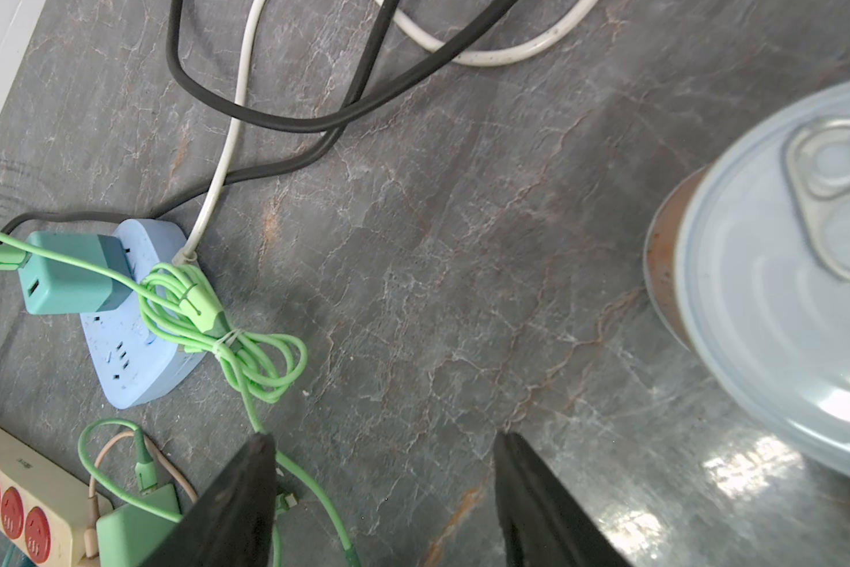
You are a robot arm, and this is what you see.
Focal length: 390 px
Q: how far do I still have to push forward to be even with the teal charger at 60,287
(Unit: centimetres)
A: Around 11.1 cm.
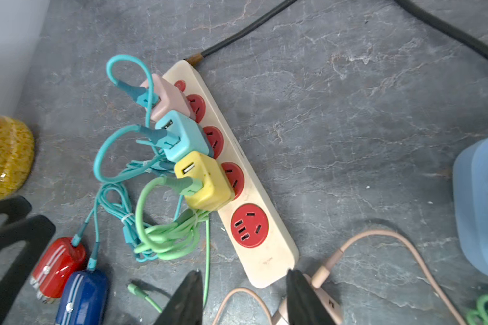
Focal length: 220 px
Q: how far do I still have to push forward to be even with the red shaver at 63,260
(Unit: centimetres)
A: Around 13.3 cm.
